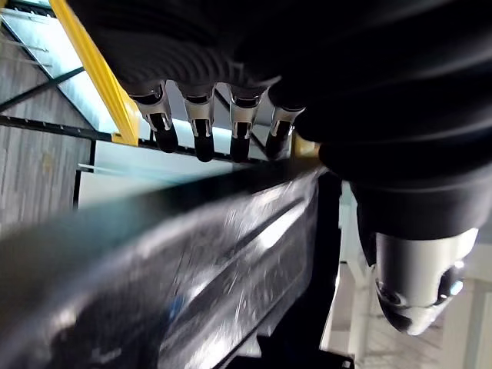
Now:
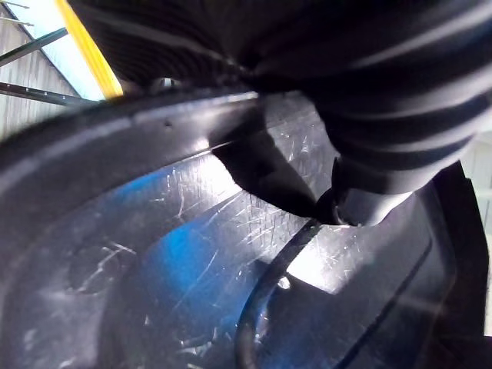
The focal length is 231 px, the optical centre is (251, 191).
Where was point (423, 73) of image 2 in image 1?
on the gripper
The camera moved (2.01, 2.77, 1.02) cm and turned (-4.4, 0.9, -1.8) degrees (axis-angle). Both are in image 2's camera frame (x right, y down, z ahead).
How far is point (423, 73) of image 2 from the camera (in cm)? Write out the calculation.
In image 1: it moves with the camera, so can't triangulate
Depth by eye ≈ 4.0 cm
